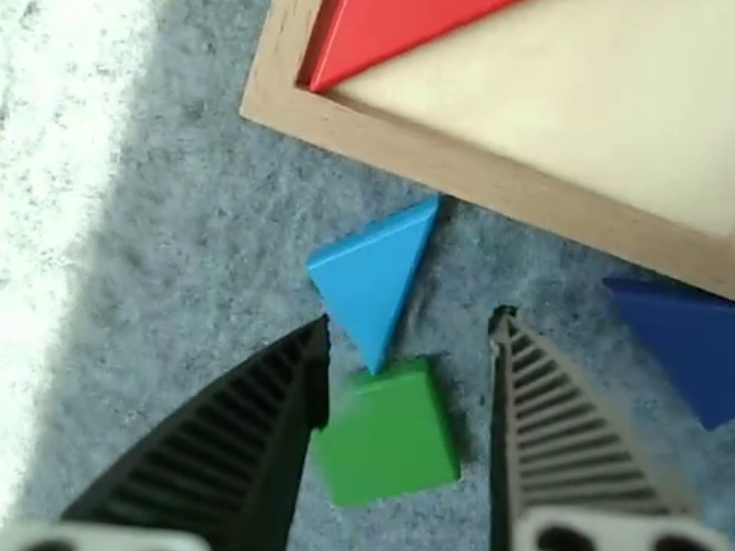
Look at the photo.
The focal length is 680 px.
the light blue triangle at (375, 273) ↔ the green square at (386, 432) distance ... 4.3 centimeters.
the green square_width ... 3.5 centimeters.
